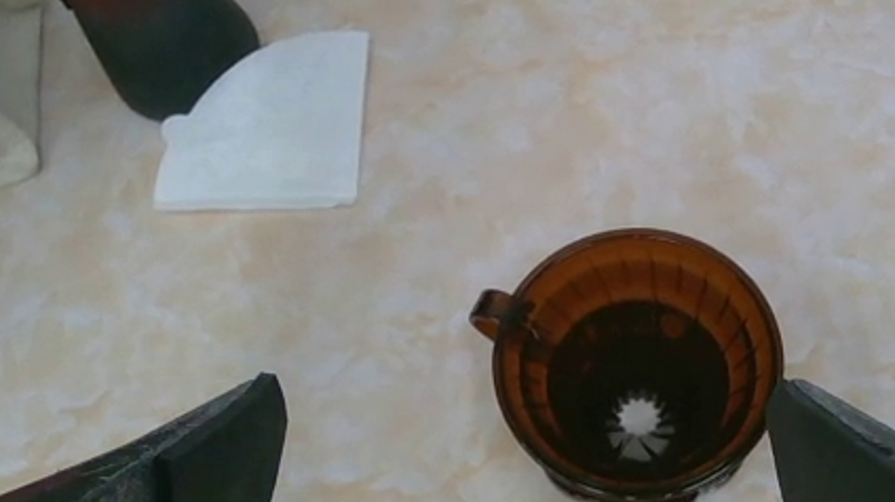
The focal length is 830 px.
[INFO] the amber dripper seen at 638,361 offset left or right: right: 45 mm
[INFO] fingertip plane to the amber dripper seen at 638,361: 133 mm
